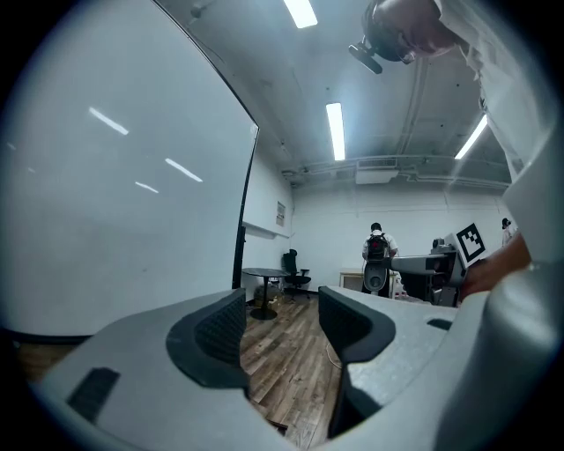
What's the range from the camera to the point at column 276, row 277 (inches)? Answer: 71.9 inches from the camera.
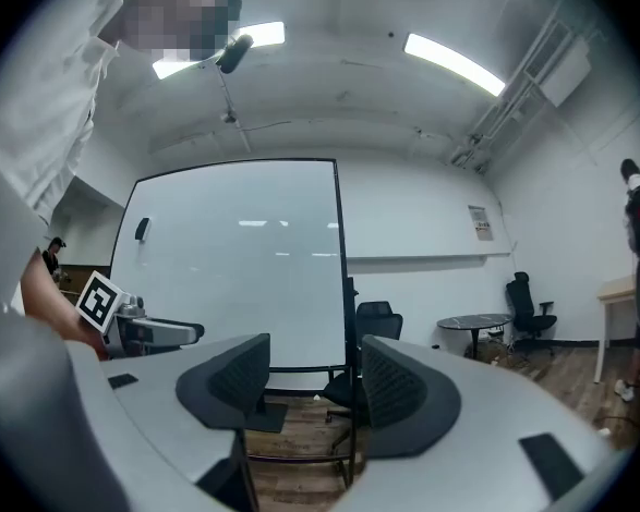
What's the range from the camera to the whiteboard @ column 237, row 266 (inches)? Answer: 22.9 inches from the camera.
